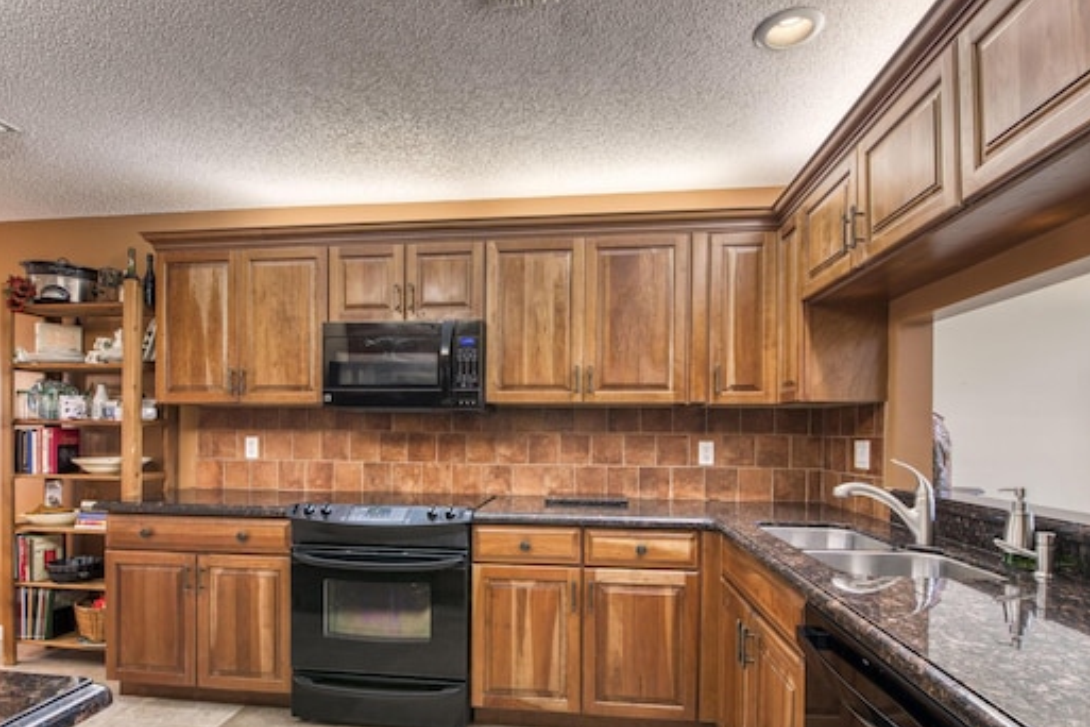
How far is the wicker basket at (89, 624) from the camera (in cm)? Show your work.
Endpoints: (93, 600), (93, 644)
Actual span ~ 21.9 cm
Span in pixels = 644 - 600 = 44 px
Focal length ~ 630 px
Distance = focal length * actual span / span in pixels = 630 * 21.9 / 44 = 313.6 cm
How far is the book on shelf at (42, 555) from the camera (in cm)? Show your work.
Endpoints: (14, 555), (64, 555)
Actual span ~ 25.6 cm
Span in pixels = 64 - 14 = 50 px
Distance = focal length * actual span / span in pixels = 630 * 25.6 / 50 = 322.6 cm
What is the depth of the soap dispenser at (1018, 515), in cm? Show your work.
Endpoints: (1023, 488), (1016, 550)
Actual span ~ 15.9 cm
Span in pixels = sqrt((1023 - 1016)**2 + (550 - 488)**2) = 62 px
Distance = focal length * actual span / span in pixels = 630 * 15.9 / 62 = 161.6 cm
